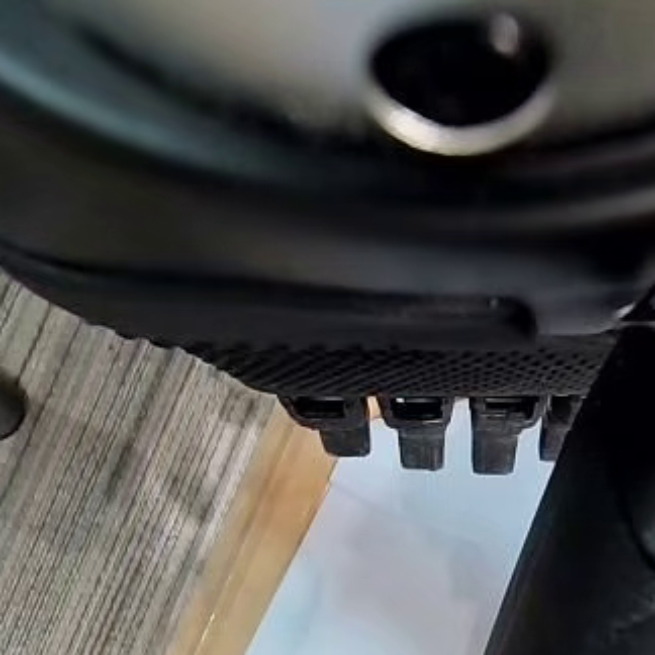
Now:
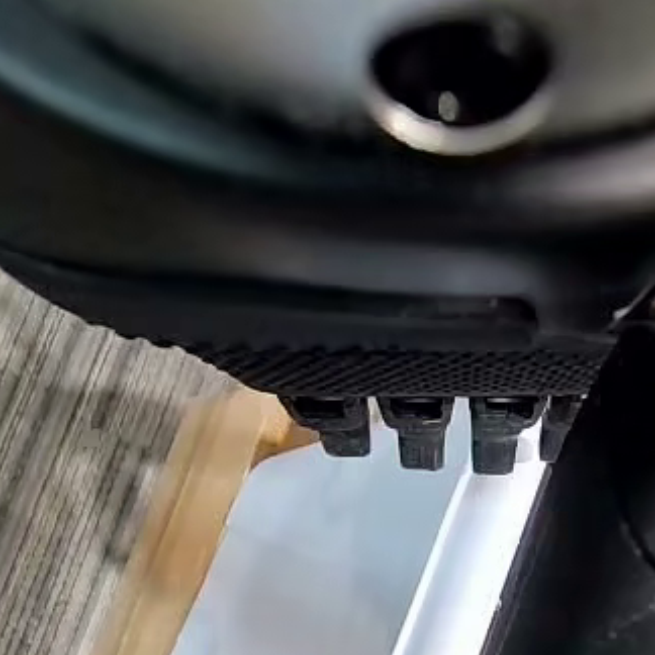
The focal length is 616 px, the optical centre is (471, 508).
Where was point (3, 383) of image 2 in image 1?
hidden
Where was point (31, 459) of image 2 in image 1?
[154, 402]
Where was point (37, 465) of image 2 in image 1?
[158, 409]
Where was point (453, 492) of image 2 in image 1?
hidden
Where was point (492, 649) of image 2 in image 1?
on the gripper
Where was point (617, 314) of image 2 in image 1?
on the gripper
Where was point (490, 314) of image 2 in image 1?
on the gripper
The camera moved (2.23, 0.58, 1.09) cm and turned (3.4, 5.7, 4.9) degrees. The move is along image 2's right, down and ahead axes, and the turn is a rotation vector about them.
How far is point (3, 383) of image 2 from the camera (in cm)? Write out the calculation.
In image 1: hidden, so can't triangulate
Estimated depth ≈ 48.9 cm
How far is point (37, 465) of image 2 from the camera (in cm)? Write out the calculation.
In image 1: (158, 409)
Lens distortion: small
With the camera's turn undone = (158, 409) rotated by (-3.4, -5.7, -4.9) degrees = (73, 473)
Parallax in x = 73 - 37 = 36 px
Pixels from centre = 73 - 471 = -398 px
Depth = (focal length × move right - pixels from centre × move ahead) / parallax = (616 × 2.23 - (-398) × 1.09) / 36 = (1373.68 - (-433.82)) / 36 = 1807.5 / 36 = 50.2 cm
